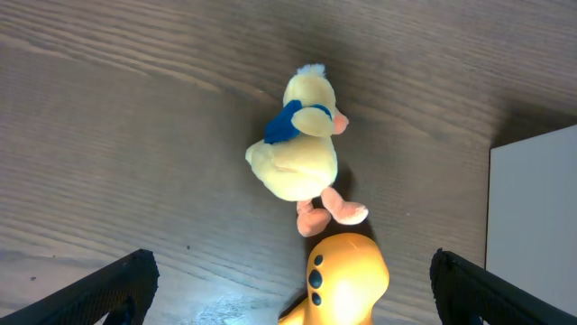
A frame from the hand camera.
- How much further along its pointing direction must the tool tip go to reach the level of the yellow plush duck at pixel x=291, y=158? No need to be exact. Say it as you would aloud.
- one hundred thirty-five millimetres
- Could you work out the full three-part move from my fingertips to the orange toy animal? No need to be exact. Say it as you would aloud.
- right: forty-three millimetres; down: ninety-seven millimetres; forward: ninety-one millimetres
